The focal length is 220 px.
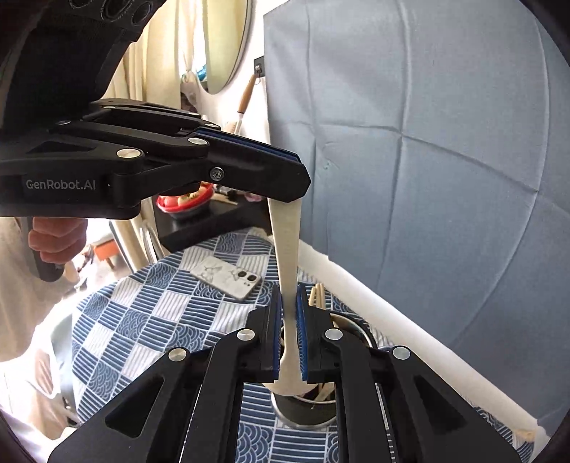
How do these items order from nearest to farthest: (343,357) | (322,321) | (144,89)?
(343,357) → (322,321) → (144,89)

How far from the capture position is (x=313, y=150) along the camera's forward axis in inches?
17.18

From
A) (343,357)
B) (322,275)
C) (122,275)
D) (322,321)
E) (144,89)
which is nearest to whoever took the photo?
(343,357)

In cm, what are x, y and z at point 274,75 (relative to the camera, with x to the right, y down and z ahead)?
(-2.5, -37.9, 44.1)

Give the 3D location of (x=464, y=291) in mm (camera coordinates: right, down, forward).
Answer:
(267, 86, 239)

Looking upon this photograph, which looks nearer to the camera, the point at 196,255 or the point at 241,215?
the point at 196,255

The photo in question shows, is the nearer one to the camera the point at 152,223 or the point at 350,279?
the point at 350,279

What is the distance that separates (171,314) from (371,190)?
0.451 metres

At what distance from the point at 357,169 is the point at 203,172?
0.336m

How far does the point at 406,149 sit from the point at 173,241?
22.34 inches

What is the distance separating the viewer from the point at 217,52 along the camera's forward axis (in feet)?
2.339

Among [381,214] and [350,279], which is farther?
[350,279]

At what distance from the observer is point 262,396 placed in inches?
10.48

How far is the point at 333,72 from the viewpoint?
0.309 m

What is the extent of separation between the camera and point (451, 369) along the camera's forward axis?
256 millimetres

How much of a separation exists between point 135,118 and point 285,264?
106 mm

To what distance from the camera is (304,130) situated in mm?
434

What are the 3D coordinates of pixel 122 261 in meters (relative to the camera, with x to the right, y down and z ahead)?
(-1.481, 0.267, 1.608)

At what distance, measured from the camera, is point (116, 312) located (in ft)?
1.241

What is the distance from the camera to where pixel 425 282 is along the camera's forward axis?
0.303 m

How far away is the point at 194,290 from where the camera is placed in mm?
451

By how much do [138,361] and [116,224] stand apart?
90.4 centimetres

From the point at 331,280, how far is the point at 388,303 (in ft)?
0.467
